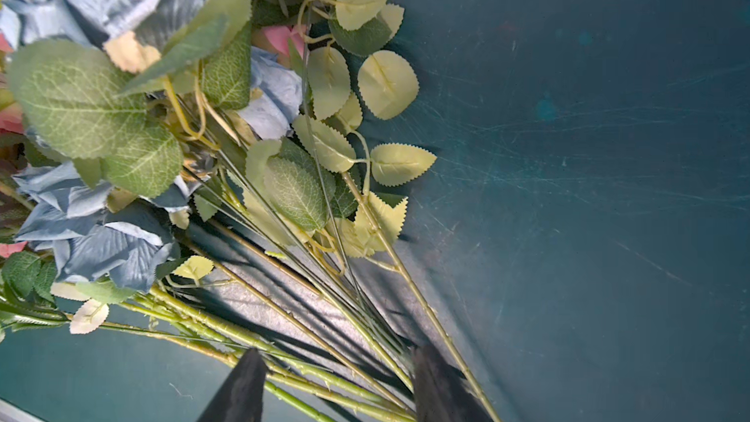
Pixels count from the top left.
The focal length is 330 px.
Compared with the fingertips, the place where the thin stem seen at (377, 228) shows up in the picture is higher.
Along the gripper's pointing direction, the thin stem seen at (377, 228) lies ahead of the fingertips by 12.0 cm.
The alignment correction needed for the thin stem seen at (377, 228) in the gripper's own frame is 2.8 cm to the right and 3.5 cm down.
